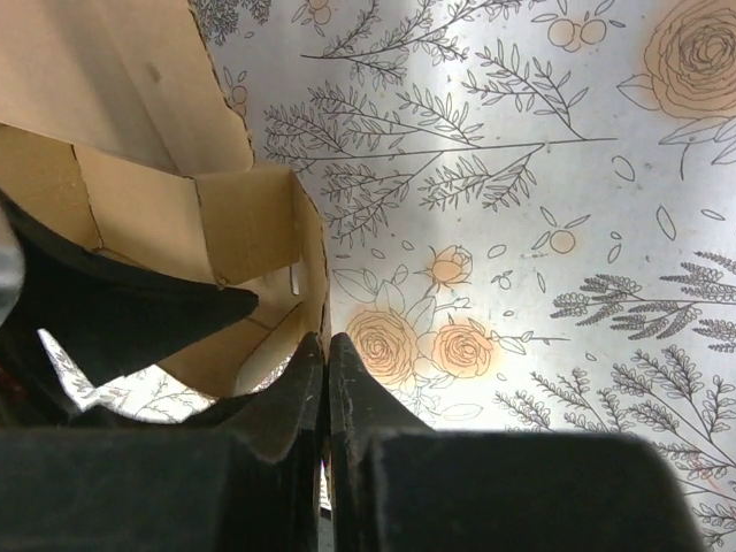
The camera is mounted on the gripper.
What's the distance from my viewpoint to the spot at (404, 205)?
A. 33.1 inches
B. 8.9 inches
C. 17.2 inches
B.
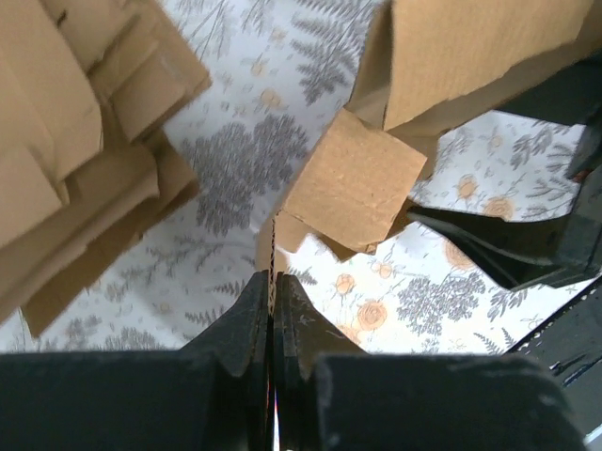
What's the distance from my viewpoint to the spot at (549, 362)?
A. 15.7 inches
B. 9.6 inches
A.
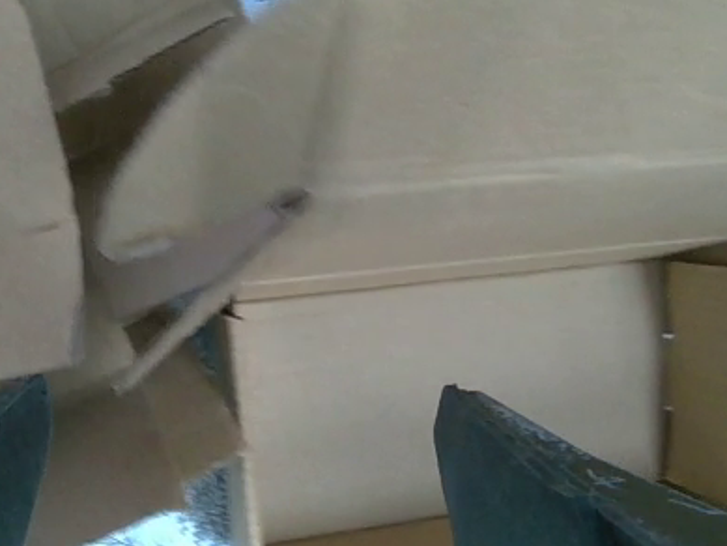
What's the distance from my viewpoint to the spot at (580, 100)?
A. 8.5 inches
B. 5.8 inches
B.
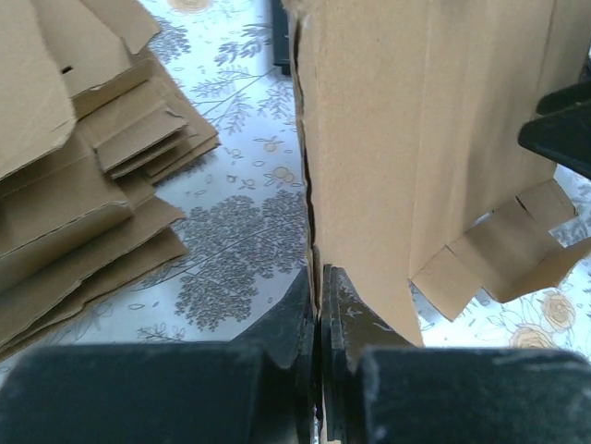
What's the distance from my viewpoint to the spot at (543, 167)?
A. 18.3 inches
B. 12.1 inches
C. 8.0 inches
B.
